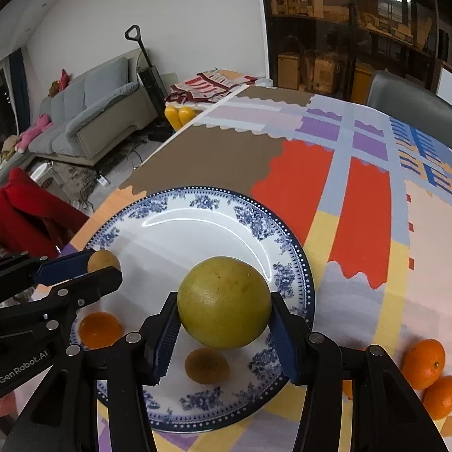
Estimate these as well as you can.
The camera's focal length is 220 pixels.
From the image, the width of the yellow fruit at column 224, row 300 is estimated at 1.8 in.
The estimated depth of the yellow fruit at column 224, row 300 from the camera is 3.5 in.
distance from the small brown speckled fruit at column 206, row 366 to the yellow fruit at column 224, row 300 is roughly 2.2 in
